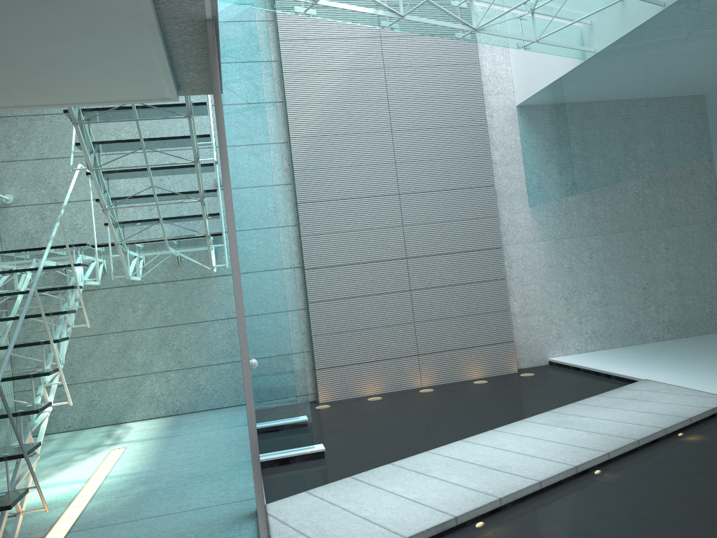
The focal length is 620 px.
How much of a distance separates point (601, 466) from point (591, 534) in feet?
2.70

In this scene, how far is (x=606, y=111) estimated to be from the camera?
16.5 feet

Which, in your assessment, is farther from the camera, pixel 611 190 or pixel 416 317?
pixel 611 190

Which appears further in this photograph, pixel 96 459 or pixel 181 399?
pixel 181 399

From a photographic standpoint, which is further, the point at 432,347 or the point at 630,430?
the point at 432,347

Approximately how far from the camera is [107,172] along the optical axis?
13.6ft

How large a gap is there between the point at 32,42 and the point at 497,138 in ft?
16.5

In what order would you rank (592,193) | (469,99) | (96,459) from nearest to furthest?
(96,459) < (469,99) < (592,193)

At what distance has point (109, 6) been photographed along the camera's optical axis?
197cm

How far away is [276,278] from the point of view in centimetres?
401

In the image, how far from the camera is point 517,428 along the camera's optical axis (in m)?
3.90

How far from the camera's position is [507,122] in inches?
255

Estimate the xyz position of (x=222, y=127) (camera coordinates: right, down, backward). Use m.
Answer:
(-0.49, -0.43, -2.22)

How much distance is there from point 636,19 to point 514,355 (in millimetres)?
3188

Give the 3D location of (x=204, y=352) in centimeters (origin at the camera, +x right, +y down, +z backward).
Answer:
(-142, 96, -571)

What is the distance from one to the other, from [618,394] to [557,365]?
1742mm

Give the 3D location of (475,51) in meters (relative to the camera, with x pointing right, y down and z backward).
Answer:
(1.18, -1.98, -6.27)

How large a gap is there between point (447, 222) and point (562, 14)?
6.93 feet

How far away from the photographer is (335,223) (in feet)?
19.2

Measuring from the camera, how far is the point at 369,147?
5981mm

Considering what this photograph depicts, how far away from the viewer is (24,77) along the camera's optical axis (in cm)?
248

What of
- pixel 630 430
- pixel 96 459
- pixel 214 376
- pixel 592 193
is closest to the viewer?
pixel 630 430

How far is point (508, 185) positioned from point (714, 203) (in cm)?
246
